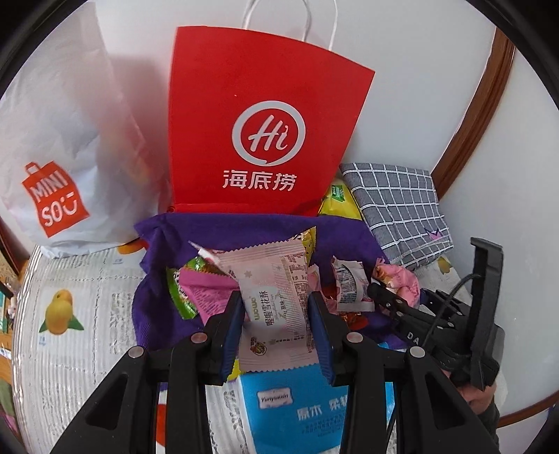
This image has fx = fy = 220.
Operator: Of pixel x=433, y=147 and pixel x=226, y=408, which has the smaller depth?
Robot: pixel x=226, y=408
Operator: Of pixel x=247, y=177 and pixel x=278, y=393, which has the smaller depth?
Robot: pixel x=278, y=393
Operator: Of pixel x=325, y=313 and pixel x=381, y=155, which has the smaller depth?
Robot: pixel x=325, y=313
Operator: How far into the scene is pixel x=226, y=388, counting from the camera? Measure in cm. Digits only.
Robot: 17.7
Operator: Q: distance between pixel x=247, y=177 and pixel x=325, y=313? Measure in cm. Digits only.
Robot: 21.2
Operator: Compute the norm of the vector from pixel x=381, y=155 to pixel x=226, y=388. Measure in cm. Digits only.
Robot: 51.5
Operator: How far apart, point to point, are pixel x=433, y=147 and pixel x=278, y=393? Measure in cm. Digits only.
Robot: 65.3
